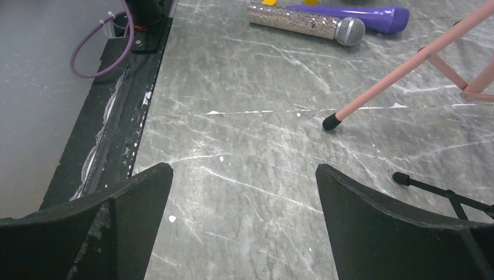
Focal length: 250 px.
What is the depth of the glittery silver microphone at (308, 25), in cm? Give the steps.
Physical size ~ 23.1 cm
Endpoints: (247, 16), (364, 34)
Size in the image = sqrt((364 - 247)**2 + (34 - 16)**2) = 118 px
Depth = focal length * physical size / size in the image = 250 * 23.1 / 118 = 48.9 cm
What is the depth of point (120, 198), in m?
0.10
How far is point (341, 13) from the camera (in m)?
0.49
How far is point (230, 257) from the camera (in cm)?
30.8
